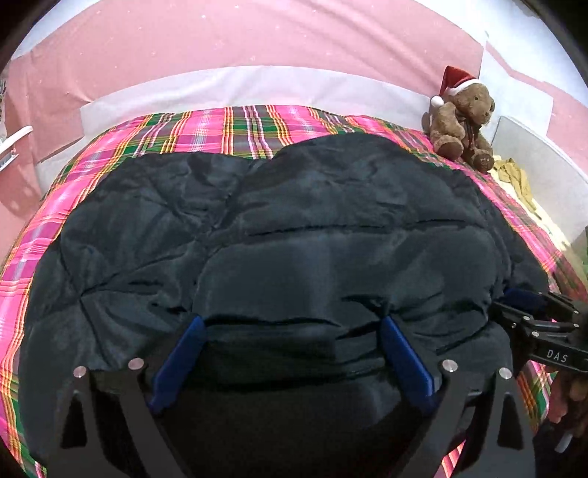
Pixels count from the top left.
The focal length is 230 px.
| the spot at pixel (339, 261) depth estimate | 0.113 meters. |
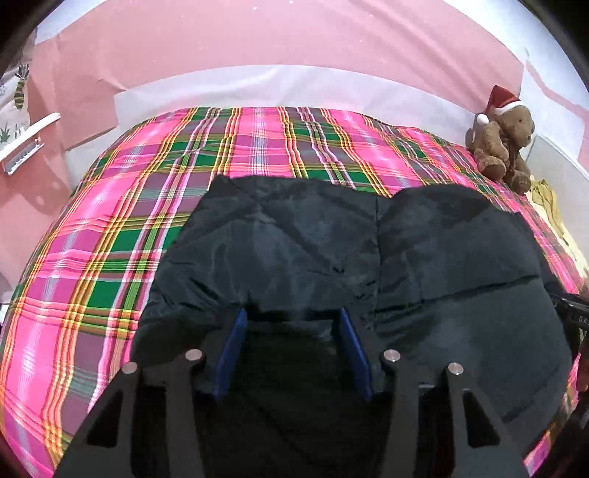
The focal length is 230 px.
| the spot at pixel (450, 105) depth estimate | 0.583 meters. |
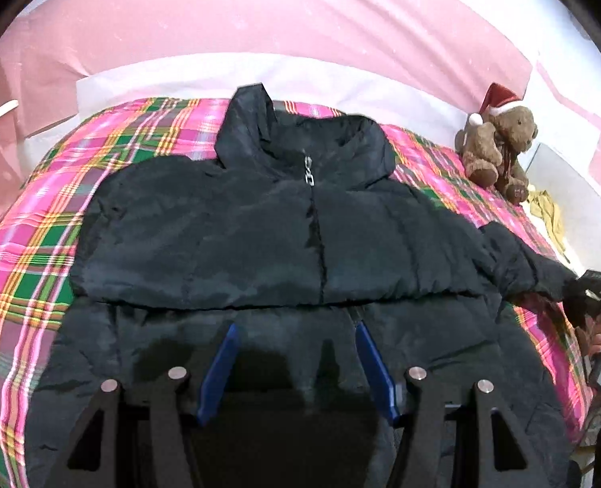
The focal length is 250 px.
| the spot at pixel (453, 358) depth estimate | 0.157 meters. |
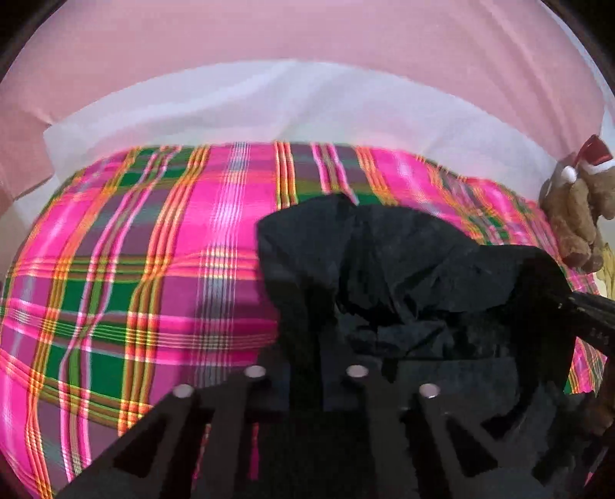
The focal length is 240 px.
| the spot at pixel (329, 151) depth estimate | 0.357 meters. |
